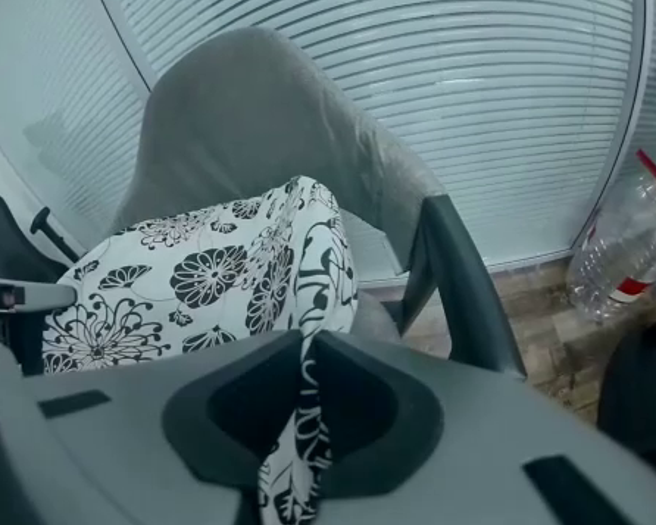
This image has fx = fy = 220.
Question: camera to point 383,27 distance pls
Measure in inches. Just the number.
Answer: 9.1

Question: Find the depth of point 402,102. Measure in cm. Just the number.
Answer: 32.3

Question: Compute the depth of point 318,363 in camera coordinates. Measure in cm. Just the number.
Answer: 10.5

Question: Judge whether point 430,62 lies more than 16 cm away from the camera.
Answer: Yep

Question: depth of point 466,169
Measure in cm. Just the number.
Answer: 40.3

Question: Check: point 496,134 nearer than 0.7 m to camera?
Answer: Yep

